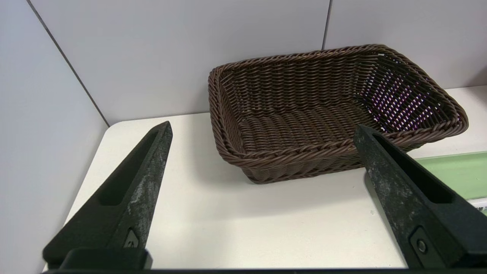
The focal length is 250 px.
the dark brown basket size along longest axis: 296mm
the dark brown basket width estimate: 192mm
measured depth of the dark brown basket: 258mm
